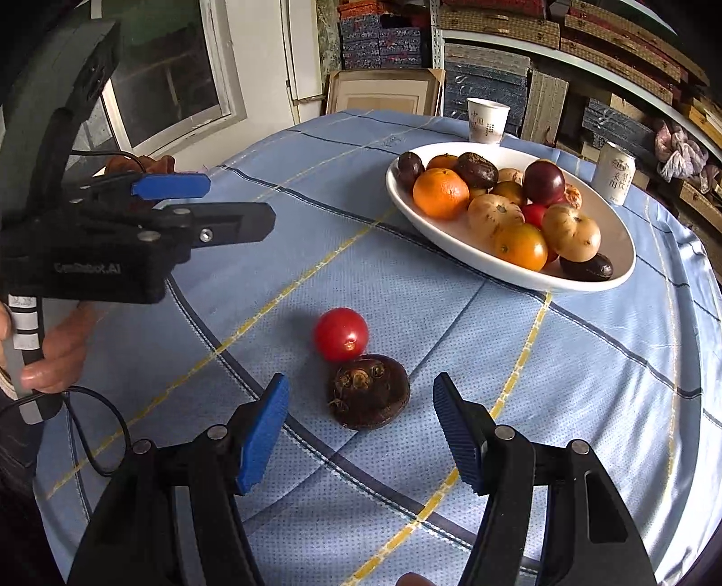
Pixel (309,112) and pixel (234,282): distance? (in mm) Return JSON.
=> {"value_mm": 1540}
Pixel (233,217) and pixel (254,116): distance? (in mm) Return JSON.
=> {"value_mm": 1420}
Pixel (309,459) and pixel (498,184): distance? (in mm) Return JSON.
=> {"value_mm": 250}
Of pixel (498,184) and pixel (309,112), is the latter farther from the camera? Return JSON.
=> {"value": true}
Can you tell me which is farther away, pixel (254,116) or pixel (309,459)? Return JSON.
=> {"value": "pixel (254,116)"}
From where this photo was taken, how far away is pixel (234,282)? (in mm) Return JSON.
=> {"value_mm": 209}
